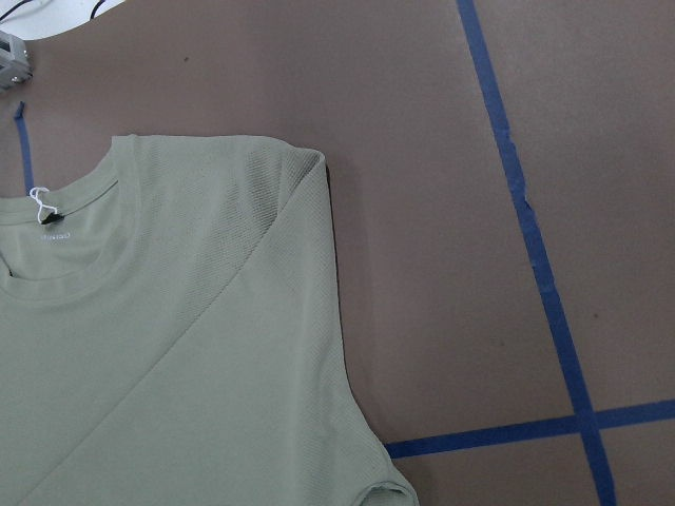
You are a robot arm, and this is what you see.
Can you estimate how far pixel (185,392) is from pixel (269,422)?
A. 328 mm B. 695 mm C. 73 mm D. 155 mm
C
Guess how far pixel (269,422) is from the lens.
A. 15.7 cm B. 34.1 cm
B
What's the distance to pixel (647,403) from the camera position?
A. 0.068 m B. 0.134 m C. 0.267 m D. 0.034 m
C
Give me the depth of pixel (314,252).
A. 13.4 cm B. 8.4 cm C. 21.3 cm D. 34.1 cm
D
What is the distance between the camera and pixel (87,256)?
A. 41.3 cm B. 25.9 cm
A
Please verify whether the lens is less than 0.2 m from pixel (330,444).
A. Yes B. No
B
